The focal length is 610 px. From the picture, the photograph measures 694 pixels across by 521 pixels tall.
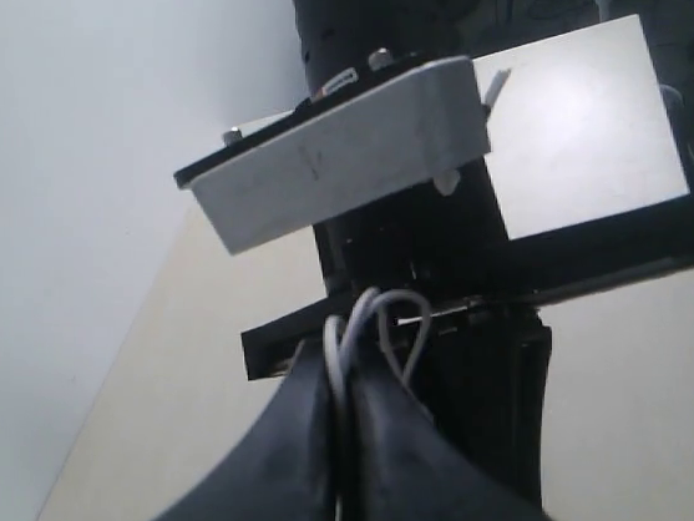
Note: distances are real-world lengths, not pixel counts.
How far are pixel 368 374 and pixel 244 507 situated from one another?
3.7 cm

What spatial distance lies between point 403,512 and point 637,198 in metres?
0.658

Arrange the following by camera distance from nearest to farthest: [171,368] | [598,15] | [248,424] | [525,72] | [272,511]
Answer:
[272,511] < [248,424] < [171,368] < [525,72] < [598,15]

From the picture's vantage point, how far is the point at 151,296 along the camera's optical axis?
2.900ft

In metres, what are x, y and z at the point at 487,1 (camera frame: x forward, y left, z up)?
(2.615, -0.608, 1.118)

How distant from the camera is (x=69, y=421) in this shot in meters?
0.750

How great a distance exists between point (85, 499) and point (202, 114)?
64.8 centimetres

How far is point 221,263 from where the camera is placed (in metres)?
0.867

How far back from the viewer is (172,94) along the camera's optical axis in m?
1.002

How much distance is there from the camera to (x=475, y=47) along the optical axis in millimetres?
2402

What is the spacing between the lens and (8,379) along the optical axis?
68.1 cm

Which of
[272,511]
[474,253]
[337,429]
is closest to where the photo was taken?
[272,511]

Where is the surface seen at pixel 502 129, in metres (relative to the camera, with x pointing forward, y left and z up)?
(0.807, -0.205, 0.174)

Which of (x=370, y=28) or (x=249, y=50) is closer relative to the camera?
(x=370, y=28)

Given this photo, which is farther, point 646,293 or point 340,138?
point 646,293

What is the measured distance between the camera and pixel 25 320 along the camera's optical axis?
70.8 cm

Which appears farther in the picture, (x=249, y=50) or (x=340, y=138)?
(x=249, y=50)

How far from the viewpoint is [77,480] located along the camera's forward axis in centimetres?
71.0

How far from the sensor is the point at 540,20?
2325mm

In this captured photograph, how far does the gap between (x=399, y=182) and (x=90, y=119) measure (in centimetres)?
80.0

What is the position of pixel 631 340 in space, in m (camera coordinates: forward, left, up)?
(0.551, -0.246, -0.069)

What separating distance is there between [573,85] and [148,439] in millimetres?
684

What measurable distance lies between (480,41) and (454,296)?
96.54 inches
